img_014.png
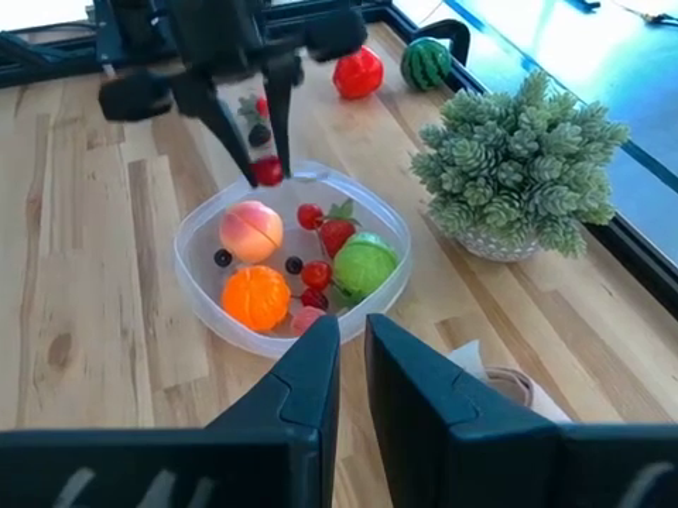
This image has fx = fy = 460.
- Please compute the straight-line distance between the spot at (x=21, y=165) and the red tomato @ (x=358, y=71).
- 431 mm.
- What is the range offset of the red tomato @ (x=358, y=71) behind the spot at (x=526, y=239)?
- 239 mm.
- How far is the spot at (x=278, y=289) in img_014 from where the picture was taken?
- 366 mm.
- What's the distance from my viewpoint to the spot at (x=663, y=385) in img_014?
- 368 mm.
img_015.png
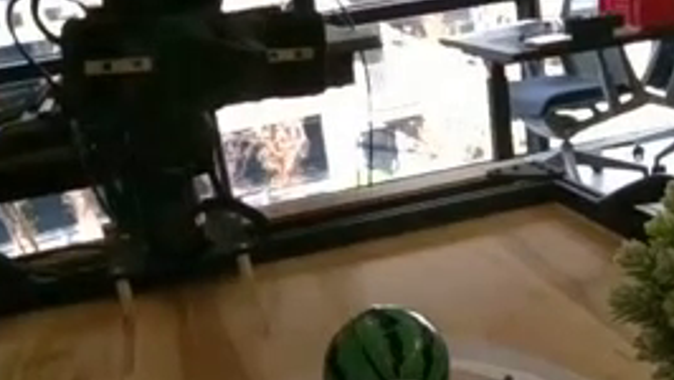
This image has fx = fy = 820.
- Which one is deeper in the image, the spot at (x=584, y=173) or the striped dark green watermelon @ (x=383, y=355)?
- The spot at (x=584, y=173).
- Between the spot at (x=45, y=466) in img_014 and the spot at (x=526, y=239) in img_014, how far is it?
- 378 mm.
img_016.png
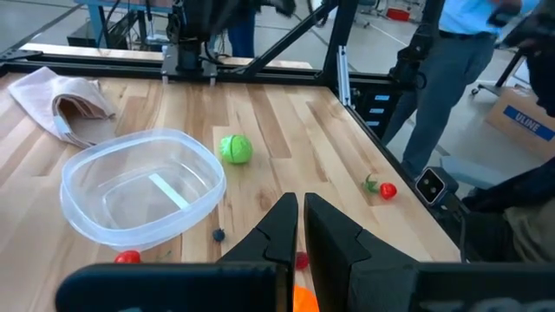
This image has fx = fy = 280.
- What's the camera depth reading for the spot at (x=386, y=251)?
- 64 mm.
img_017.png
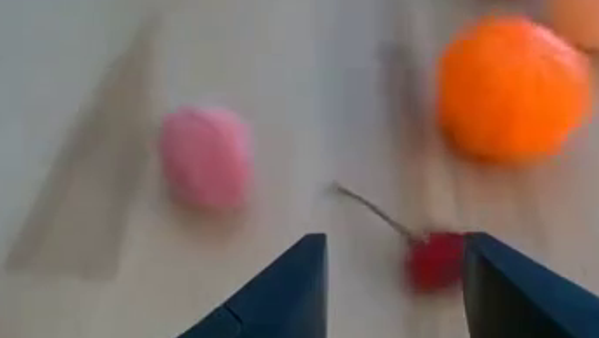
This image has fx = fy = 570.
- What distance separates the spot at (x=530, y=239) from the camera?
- 182 mm.
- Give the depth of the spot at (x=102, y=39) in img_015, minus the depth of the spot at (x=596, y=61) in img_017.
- 357 mm.
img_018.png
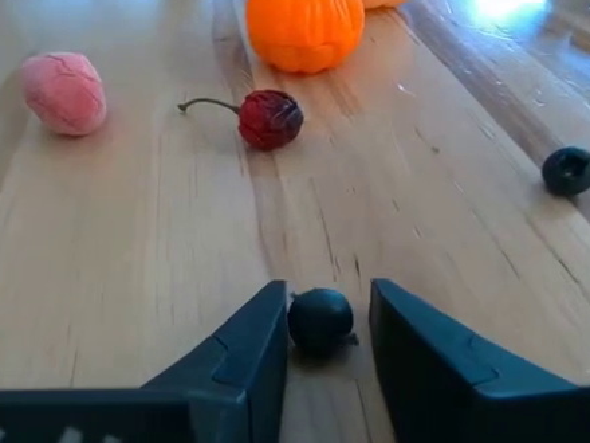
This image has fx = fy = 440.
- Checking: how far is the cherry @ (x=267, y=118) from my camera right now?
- 155 mm.
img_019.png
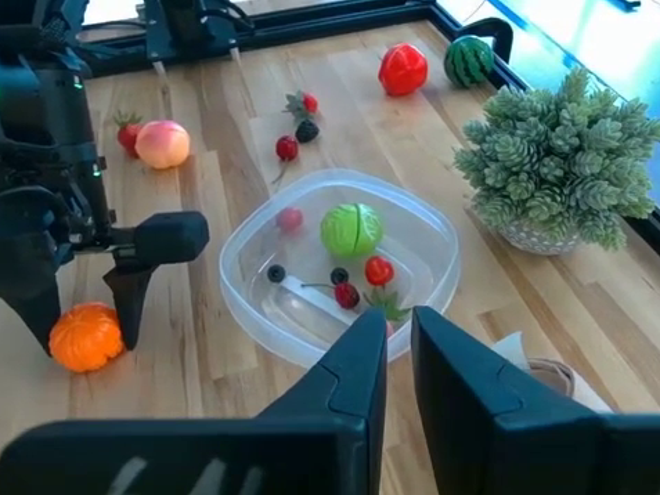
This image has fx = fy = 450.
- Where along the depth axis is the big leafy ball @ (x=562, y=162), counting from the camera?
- 337 mm.
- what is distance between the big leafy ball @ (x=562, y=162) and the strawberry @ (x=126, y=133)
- 443 mm.
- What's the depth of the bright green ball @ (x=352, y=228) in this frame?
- 382 mm.
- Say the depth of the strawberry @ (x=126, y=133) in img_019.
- 512 mm.
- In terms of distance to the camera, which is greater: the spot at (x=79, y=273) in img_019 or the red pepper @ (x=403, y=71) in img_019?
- The red pepper @ (x=403, y=71) in img_019.
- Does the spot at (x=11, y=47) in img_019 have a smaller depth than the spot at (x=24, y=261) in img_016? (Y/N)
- Y.
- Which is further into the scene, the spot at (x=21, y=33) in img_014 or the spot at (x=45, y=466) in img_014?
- The spot at (x=21, y=33) in img_014.
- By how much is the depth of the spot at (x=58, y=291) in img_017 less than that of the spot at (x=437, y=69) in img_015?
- 3715 mm.
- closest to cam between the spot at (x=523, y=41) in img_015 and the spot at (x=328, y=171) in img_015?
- The spot at (x=523, y=41) in img_015.
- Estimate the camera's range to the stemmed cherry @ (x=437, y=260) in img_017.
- 172 mm.
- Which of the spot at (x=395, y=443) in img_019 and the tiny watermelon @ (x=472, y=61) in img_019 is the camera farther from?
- The tiny watermelon @ (x=472, y=61) in img_019.
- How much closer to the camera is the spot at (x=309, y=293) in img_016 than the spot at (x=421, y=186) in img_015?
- 660 mm.
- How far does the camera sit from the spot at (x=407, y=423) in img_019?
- 311 mm.
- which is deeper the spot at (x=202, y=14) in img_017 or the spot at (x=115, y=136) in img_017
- The spot at (x=202, y=14) in img_017.
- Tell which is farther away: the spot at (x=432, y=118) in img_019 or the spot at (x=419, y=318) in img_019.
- The spot at (x=432, y=118) in img_019.
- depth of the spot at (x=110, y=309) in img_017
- 162 mm.
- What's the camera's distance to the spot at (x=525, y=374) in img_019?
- 70 mm.
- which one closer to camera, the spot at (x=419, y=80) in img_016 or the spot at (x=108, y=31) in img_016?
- The spot at (x=419, y=80) in img_016.
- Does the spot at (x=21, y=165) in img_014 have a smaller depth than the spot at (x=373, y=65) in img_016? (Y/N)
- Y.
